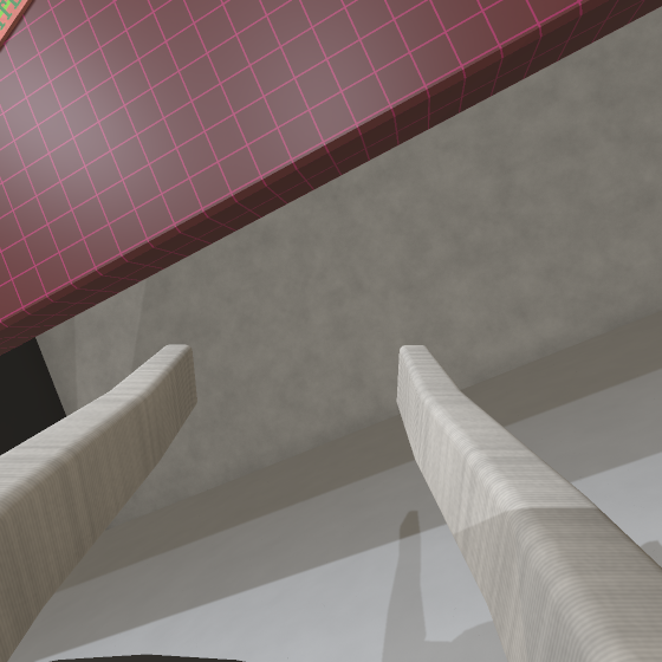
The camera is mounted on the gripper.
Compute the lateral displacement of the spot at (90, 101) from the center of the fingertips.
Estimate: 8.2 cm left.
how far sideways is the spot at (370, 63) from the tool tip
2.3 cm right, roughly.
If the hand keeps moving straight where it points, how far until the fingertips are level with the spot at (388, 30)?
Approximately 4.9 cm.
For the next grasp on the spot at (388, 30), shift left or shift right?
The spot at (388, 30)? right.
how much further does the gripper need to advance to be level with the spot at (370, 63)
That'd be 4.7 cm.
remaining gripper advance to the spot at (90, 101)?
Roughly 6.8 cm.
